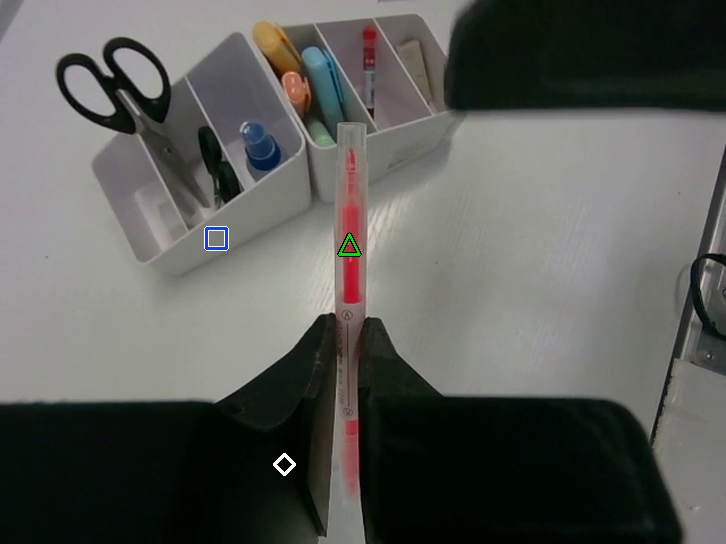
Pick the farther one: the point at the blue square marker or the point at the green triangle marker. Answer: the point at the blue square marker
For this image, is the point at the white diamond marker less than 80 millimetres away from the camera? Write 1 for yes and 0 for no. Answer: 1
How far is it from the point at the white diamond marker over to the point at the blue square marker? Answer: 315 millimetres
